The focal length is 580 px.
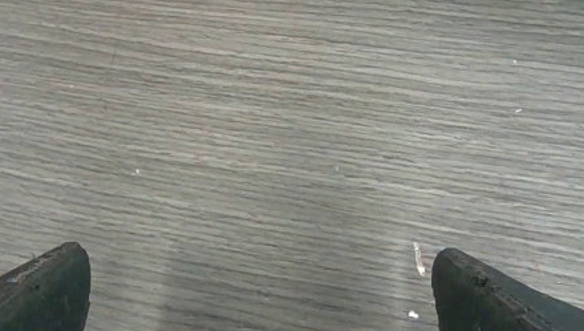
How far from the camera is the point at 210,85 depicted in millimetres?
215

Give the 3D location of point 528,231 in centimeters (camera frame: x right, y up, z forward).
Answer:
(7.5, -2.1, 18.4)

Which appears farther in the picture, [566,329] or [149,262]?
[149,262]

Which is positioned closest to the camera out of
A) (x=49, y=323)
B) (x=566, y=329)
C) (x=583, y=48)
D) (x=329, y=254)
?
(x=566, y=329)

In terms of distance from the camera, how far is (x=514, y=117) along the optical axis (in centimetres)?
20.0

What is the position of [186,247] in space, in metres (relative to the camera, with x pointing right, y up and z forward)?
(-0.036, -0.028, 0.190)

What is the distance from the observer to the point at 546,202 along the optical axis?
0.19 meters

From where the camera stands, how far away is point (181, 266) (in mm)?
188

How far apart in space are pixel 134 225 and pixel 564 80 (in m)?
0.16

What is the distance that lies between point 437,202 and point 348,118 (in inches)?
1.67

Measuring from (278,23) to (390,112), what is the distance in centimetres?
5.7

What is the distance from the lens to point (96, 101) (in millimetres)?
216

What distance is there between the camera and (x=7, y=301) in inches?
3.98

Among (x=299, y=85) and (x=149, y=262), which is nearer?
(x=149, y=262)

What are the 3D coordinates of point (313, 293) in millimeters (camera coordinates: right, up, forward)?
(7, -41, 181)

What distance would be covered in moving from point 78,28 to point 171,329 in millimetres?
128

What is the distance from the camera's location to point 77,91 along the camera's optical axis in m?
0.22

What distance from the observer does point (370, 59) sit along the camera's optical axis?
214 mm

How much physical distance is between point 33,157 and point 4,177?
0.01m

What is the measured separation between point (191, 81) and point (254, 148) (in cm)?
3.7

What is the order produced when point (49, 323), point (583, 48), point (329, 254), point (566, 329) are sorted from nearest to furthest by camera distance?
point (566, 329), point (49, 323), point (329, 254), point (583, 48)

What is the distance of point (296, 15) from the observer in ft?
0.74

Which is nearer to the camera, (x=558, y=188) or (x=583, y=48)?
(x=558, y=188)
